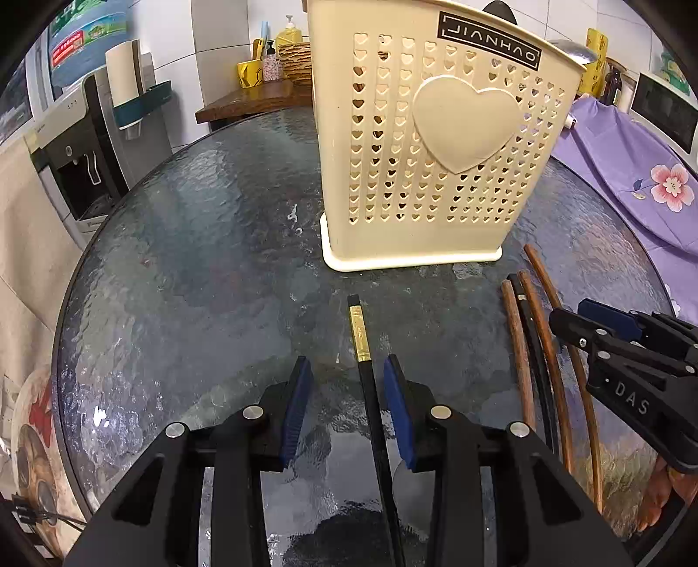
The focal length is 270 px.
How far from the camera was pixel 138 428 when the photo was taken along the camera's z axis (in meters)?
0.102

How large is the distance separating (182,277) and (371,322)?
0.137 meters

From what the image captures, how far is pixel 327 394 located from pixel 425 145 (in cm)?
12.6

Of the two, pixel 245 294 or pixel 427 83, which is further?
pixel 245 294

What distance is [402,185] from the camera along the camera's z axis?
0.124 metres

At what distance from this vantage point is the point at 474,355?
136 mm

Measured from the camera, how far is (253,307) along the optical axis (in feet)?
0.504

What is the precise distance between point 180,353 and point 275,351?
0.197ft

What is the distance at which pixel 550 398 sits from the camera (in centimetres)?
11.4

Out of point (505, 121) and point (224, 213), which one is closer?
point (505, 121)

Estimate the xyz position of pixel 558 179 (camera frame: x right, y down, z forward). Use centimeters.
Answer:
(34.0, -18.4, 30.4)

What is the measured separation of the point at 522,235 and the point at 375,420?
0.204 m

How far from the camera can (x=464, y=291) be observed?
0.163 meters

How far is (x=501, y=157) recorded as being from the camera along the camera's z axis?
0.110 meters

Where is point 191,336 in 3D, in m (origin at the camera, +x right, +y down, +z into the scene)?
(-0.094, 0.026, 0.140)

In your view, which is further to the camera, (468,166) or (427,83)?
(468,166)

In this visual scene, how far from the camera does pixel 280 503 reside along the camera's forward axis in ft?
0.296
